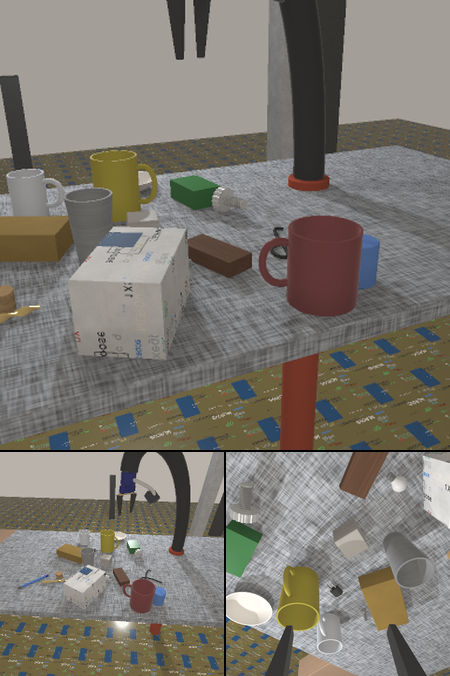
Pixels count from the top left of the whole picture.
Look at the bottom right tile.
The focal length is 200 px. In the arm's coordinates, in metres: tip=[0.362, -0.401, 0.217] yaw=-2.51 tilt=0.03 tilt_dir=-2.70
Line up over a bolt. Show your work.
Bolt: at (244, 506)
Where the gripper would land: (325, 498)
Offset right in the picture ≈ -0.139 m
Offset up in the picture ≈ -0.004 m
Picture right, in the arm's axes = (cos(yaw), sin(yaw)) = (cos(-2.51), sin(-2.51)) = (-0.807, -0.590)
Picture up, in the arm's axes = (-sin(yaw), cos(yaw)) = (0.590, -0.807)
Move = offset right * picture right + offset up * picture up = -0.139 * (-0.807, -0.590) + (-0.004) * (0.590, -0.807) = (0.110, 0.085) m
New position = tip + move = (0.362, -0.401) + (0.110, 0.085) = (0.472, -0.316) m
Length of the move = sqrt(0.110^2 + 0.085^2) = 0.139 m
Already lined up (within 0.02 m)? 0.139 >= 0.02, so no
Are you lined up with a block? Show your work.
Block: at (350, 539)
Where the gripper would land: (325, 498)
Offset right in the picture ≈ 0.044 m
Offset up in the picture ≈ -0.060 m
Picture right, in the arm's axes = (cos(yaw), sin(yaw)) = (cos(-2.51), sin(-2.51)) = (-0.807, -0.590)
Picture up, in the arm's axes = (-sin(yaw), cos(yaw)) = (0.590, -0.807)
Move = offset right * picture right + offset up * picture up = 0.044 * (-0.807, -0.590) + (-0.060) * (0.590, -0.807) = (-0.071, 0.022) m
New position = tip + move = (0.362, -0.401) + (-0.071, 0.022) = (0.291, -0.379) m
Length of the move = sqrt((-0.071)^2 + 0.022^2) = 0.074 m
Lined up (within 0.02 m)? 0.074 >= 0.02, so no
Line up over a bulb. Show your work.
Bulb: at (397, 482)
Where the gripper would land: (325, 498)
Offset right in the picture ≈ 0.121 m
Offset up in the picture ≈ 0.032 m
Picture right, in the arm's axes = (cos(yaw), sin(yaw)) = (cos(-2.51), sin(-2.51)) = (-0.807, -0.590)
Picture up, in the arm's axes = (-sin(yaw), cos(yaw)) = (0.590, -0.807)
Move = offset right * picture right + offset up * picture up = 0.121 * (-0.807, -0.590) + 0.032 * (0.590, -0.807) = (-0.079, -0.097) m
New position = tip + move = (0.362, -0.401) + (-0.079, -0.097) = (0.283, -0.498) m
Length of the move = sqrt((-0.079)^2 + (-0.097)^2) = 0.125 m
Already lined up (within 0.02 m)? 0.125 >= 0.02, so no
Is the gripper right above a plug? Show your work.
Plug: at (335, 590)
Where the gripper would land: (325, 498)
Offset right in the picture ≈ 0.024 m
Offset up in the picture ≈ -0.217 m
Picture right, in the arm's axes = (cos(yaw), sin(yaw)) = (cos(-2.51), sin(-2.51)) = (-0.807, -0.590)
Picture up, in the arm's axes = (-sin(yaw), cos(yaw)) = (0.590, -0.807)
Move = offset right * picture right + offset up * picture up = 0.024 * (-0.807, -0.590) + (-0.217) * (0.590, -0.807) = (-0.147, 0.161) m
New position = tip + move = (0.362, -0.401) + (-0.147, 0.161) = (0.215, -0.240) m
Length of the move = sqrt((-0.147)^2 + 0.161^2) = 0.218 m
Lined up (within 0.02 m)? 0.218 >= 0.02, so no
